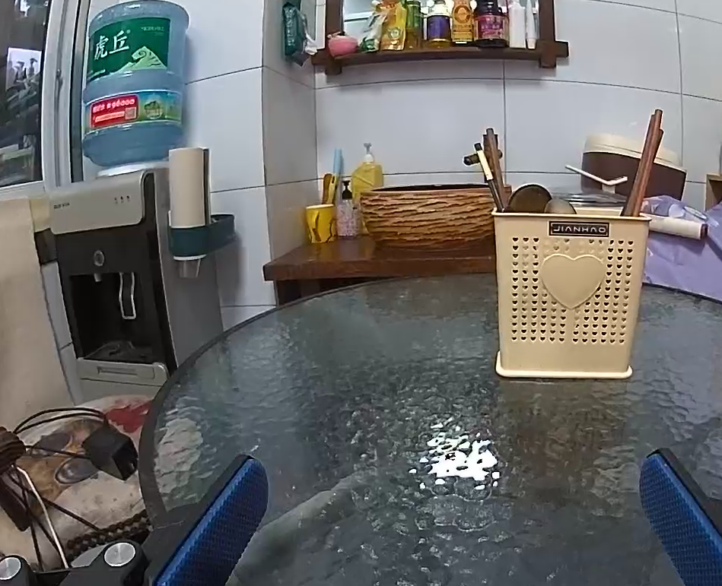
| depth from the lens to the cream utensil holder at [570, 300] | 0.383 m |
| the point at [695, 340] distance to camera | 0.454 m |
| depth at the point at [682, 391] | 0.350 m |
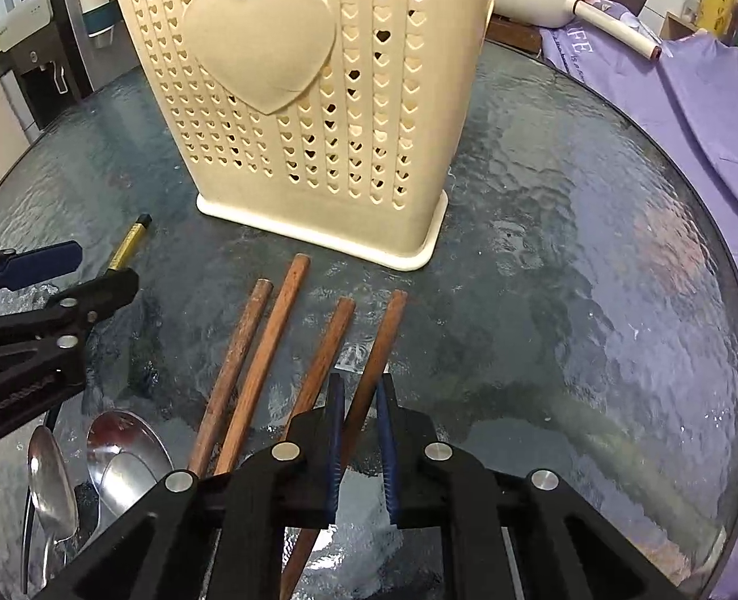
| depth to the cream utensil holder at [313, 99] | 0.098 m |
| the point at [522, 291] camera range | 0.160 m |
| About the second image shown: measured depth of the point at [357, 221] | 0.147 m |
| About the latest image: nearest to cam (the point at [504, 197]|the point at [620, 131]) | The point at [504, 197] |
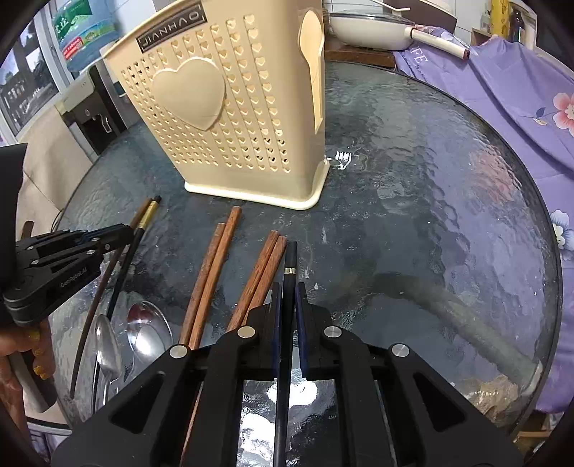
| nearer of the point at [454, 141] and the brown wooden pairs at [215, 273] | The brown wooden pairs at [215, 273] |
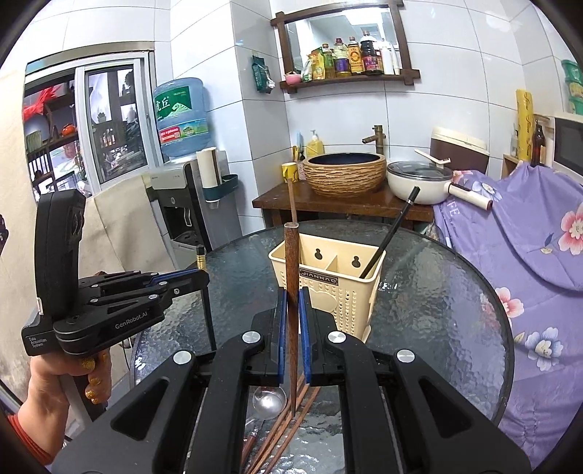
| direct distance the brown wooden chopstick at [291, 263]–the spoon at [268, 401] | 0.234 m |
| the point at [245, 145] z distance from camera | 0.994 m |
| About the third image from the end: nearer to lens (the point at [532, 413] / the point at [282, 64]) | The point at [282, 64] |
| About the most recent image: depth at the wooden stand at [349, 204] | 0.842 m |
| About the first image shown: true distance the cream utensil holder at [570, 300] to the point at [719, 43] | 1.472 m |
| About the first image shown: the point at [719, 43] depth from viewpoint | 1.059 m |
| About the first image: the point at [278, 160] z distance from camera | 1.182 m |
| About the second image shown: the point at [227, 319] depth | 0.147 m |
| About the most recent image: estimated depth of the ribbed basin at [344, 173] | 0.826 m |
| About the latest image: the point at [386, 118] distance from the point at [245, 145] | 0.745 m |
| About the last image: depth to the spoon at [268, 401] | 0.232 m |
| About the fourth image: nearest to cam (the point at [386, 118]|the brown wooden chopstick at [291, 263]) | The brown wooden chopstick at [291, 263] |
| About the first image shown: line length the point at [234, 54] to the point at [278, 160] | 0.311 m |
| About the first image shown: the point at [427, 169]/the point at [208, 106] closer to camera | The point at [208, 106] |
